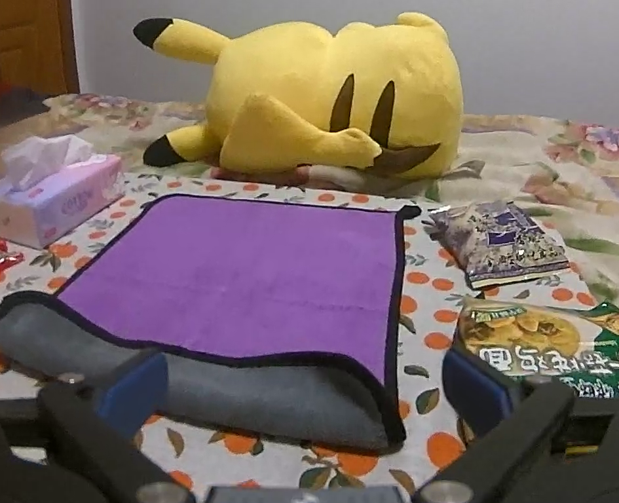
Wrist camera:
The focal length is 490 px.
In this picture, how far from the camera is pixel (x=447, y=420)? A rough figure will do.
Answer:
11 inches
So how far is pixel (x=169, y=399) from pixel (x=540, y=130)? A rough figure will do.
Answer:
35 inches
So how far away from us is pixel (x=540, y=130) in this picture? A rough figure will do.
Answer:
35 inches
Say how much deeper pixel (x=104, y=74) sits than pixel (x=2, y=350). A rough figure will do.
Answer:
63 inches
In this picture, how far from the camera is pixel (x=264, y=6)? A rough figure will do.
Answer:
64 inches
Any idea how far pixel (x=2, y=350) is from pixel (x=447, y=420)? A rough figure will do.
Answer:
13 inches
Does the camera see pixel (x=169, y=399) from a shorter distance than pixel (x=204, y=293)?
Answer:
Yes
